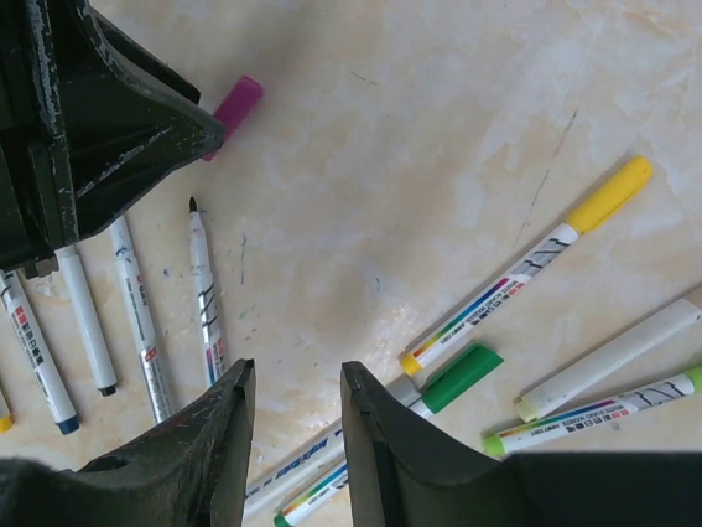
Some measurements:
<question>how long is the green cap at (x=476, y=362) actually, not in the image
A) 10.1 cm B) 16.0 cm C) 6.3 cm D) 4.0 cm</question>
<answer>D)</answer>
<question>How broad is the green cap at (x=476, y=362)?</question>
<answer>1.4 cm</answer>
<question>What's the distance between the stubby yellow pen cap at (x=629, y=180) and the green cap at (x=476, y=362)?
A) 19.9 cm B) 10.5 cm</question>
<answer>B)</answer>
